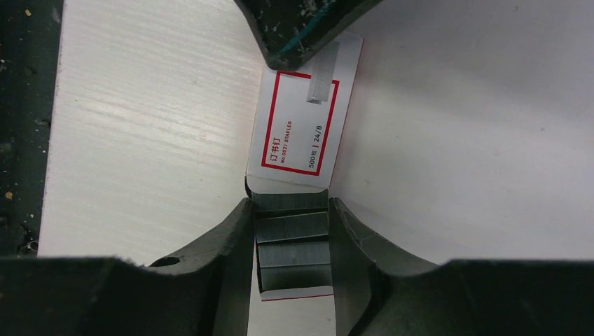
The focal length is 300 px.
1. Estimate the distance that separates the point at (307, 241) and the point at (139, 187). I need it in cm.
8.7 cm.
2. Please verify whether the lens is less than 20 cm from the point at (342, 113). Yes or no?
Yes.
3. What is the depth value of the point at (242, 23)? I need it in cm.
13.1 cm.
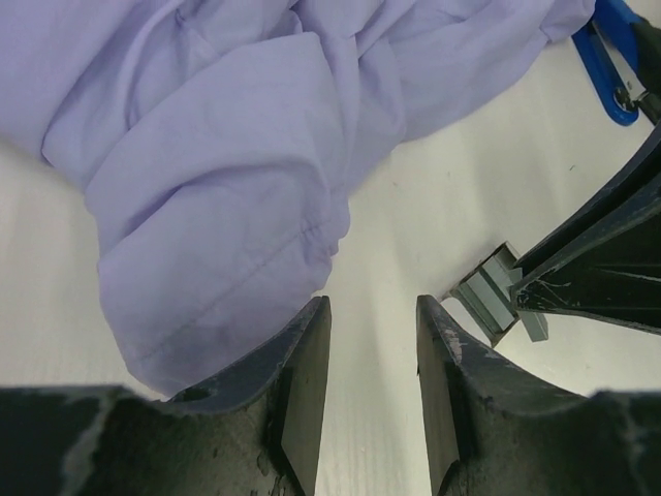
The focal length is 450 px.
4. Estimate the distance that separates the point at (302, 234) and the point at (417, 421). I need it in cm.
12.1 cm.
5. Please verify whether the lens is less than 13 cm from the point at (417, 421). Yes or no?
No.
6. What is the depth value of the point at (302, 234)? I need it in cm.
17.4 cm.
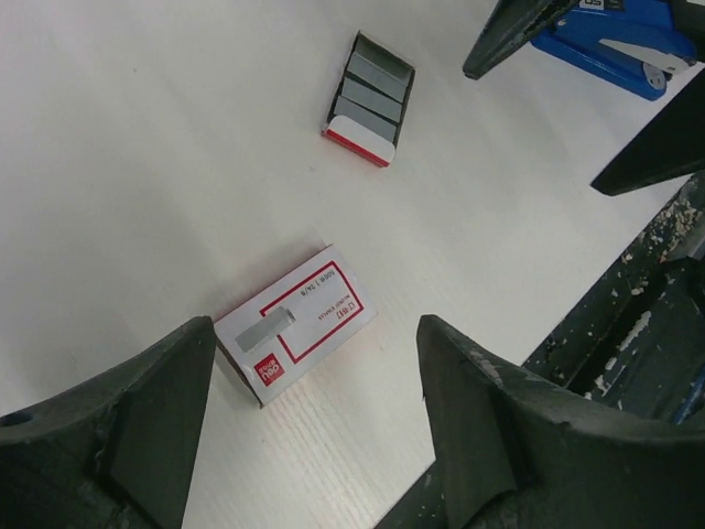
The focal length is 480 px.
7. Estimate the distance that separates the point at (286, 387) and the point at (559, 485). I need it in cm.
14.1 cm.
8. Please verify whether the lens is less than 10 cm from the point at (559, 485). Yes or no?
Yes.
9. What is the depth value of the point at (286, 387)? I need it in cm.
19.2 cm.
